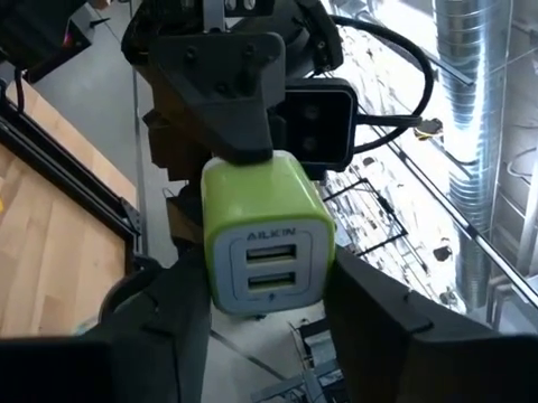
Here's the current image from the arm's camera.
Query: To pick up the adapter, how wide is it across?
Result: Roughly 3.1 cm.
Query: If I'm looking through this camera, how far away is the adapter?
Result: Roughly 8.5 cm.
